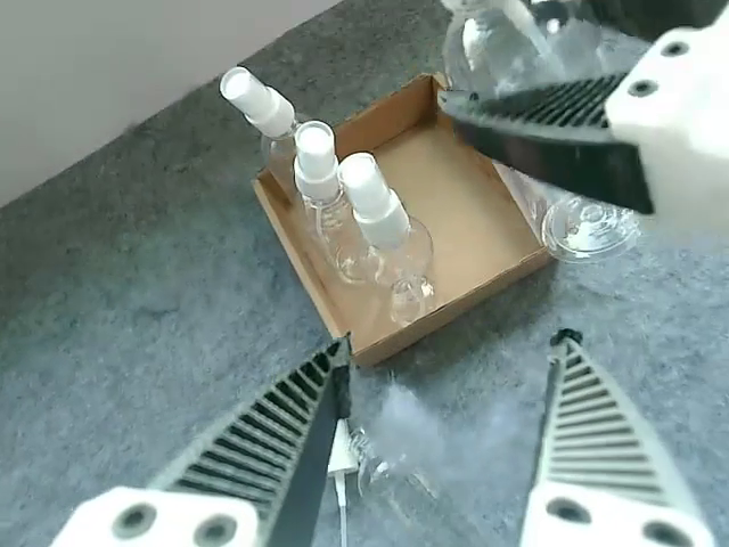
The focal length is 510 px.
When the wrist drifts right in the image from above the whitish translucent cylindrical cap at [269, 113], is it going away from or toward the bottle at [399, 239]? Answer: Toward
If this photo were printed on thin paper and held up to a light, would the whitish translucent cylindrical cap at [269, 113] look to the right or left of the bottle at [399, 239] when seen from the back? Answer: Right
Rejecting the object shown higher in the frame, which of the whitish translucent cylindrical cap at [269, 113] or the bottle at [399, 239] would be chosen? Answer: The bottle
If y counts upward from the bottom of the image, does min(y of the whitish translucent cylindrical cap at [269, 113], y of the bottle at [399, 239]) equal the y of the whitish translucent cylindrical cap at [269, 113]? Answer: No
